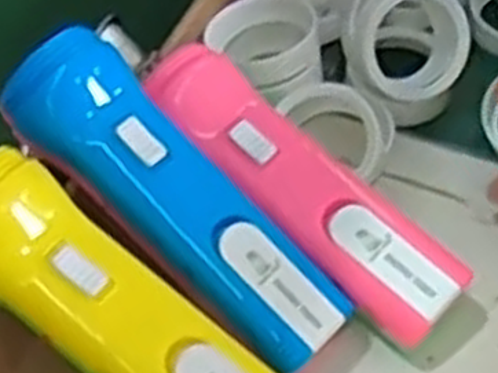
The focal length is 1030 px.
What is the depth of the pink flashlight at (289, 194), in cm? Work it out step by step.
Endpoints: (158, 61), (442, 318)
True size ≈ 16.2 cm
Size in the image = sqrt((442 - 158)^2 + (318 - 61)^2) = 383 px
Distance = focal length * true size / size in the image = 1030 * 16.2 / 383 = 43.6 cm
